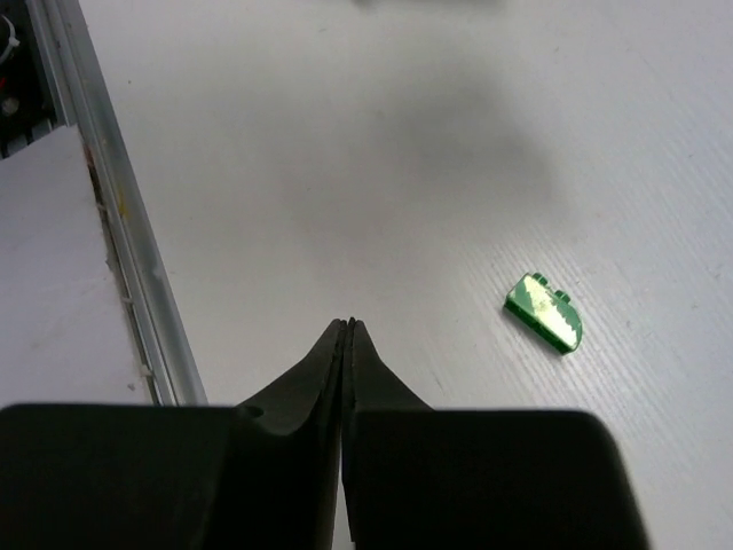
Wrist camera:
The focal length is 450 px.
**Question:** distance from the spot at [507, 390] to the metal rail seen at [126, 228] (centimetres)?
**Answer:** Close to 33.1 cm.

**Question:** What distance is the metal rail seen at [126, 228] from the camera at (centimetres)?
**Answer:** I'd say 38.1 cm.

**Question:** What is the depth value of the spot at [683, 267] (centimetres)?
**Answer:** 26.9 cm, roughly.

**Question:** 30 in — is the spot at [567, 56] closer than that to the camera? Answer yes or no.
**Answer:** Yes.

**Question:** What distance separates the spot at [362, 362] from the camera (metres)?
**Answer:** 0.106 m, roughly.

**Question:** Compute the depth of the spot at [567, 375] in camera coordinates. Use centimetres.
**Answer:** Looks like 27.1 cm.

